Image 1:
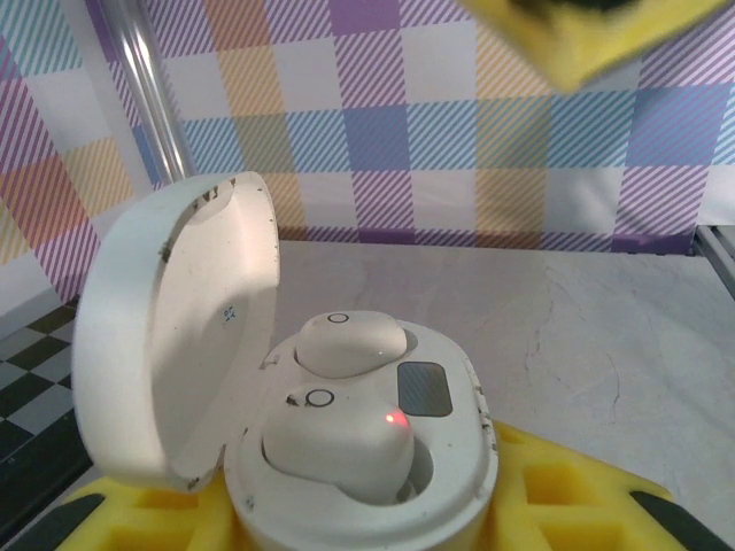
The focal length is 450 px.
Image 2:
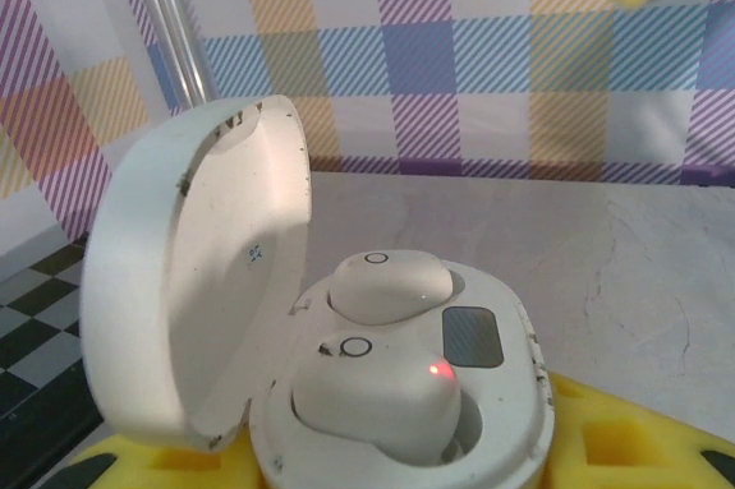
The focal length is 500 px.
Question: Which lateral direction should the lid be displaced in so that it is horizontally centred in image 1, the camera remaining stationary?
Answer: right

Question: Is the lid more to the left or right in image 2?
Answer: left

